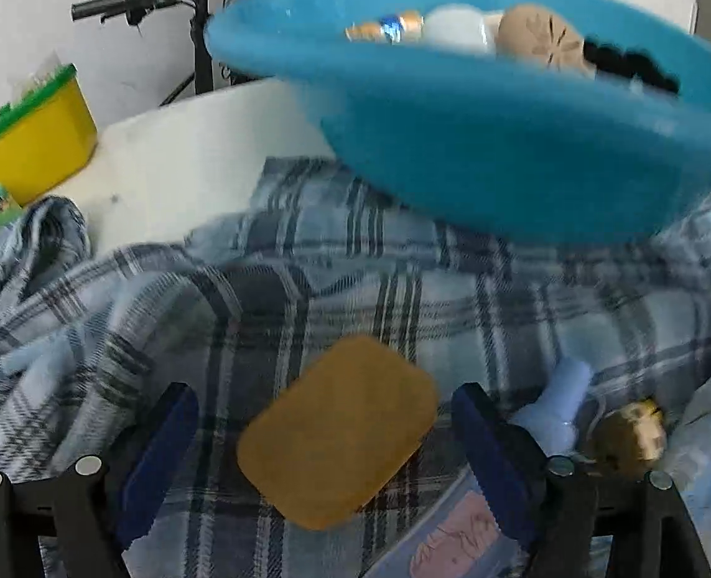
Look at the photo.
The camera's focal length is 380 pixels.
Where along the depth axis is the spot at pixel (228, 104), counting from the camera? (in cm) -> The camera is separated from the spot at pixel (228, 104) by 29.6 centimeters.
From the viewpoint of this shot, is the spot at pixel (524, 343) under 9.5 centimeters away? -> no
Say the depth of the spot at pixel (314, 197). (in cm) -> The spot at pixel (314, 197) sits 19.6 centimeters from the camera.
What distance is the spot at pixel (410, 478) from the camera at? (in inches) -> In this image, the depth of the spot at pixel (410, 478) is roughly 4.4 inches.
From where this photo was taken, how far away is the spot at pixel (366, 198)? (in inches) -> From where the picture was taken, the spot at pixel (366, 198) is about 7.5 inches away.
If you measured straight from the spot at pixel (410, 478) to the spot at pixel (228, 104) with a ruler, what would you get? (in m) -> distance from the spot at pixel (410, 478) to the spot at pixel (228, 104) is roughly 0.318 meters
